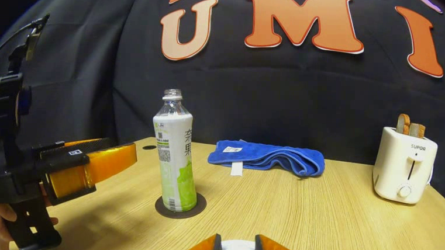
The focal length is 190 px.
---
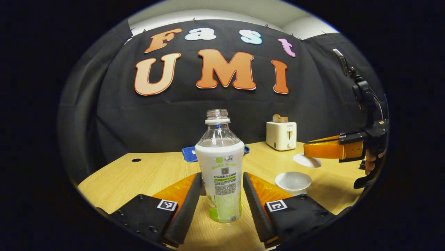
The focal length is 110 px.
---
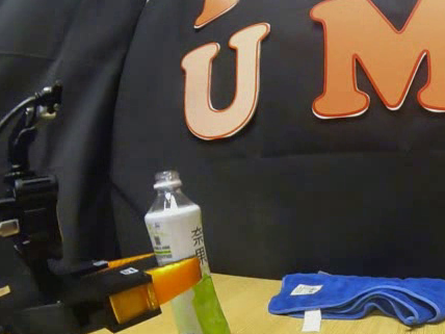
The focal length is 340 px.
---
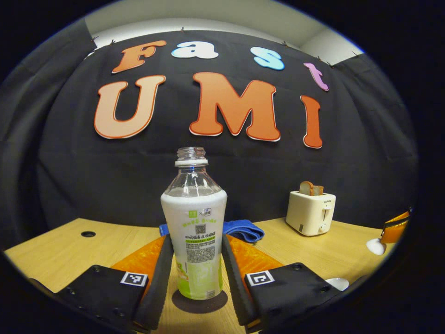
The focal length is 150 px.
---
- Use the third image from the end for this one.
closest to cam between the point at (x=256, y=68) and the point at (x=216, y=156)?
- The point at (x=216, y=156), by the look of it.
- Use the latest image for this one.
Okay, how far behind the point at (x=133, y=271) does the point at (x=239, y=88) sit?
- The point at (x=239, y=88) sits 422 mm further back.
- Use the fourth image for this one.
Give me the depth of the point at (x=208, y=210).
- The point at (x=208, y=210) sits about 94 mm away.
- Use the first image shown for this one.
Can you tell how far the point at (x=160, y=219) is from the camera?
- 277 mm.
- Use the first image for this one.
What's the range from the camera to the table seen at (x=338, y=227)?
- About 230 mm.
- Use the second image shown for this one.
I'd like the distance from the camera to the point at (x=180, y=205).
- About 65 mm.
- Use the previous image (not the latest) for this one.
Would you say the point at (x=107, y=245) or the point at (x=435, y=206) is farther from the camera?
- The point at (x=107, y=245) is the farther one.
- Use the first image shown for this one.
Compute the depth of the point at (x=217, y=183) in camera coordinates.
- The depth is 426 mm.
